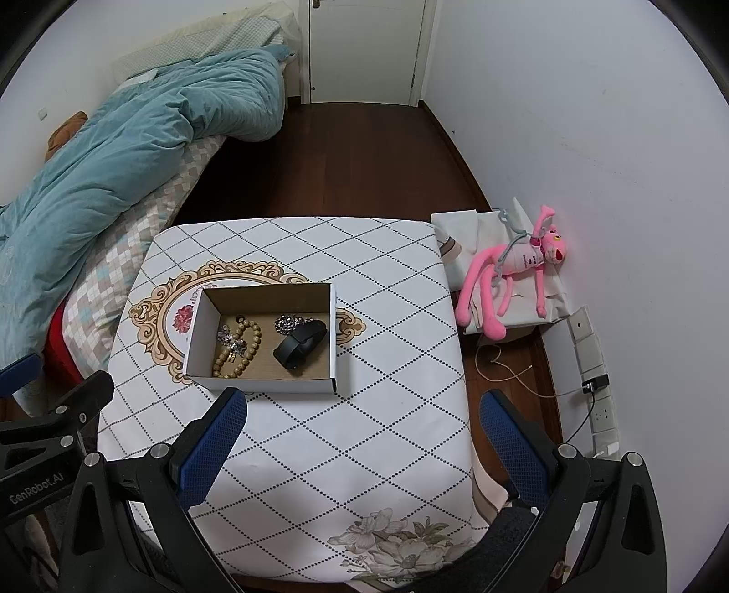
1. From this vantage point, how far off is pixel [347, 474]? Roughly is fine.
about 30 cm
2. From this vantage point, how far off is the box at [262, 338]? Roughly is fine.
about 37 cm
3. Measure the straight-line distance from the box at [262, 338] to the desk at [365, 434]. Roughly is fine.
about 19 cm
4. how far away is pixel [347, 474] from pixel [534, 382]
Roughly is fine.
about 79 cm
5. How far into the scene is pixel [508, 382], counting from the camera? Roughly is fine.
about 80 cm
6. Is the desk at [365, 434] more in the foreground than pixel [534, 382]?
yes
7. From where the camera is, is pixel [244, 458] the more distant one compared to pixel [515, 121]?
no
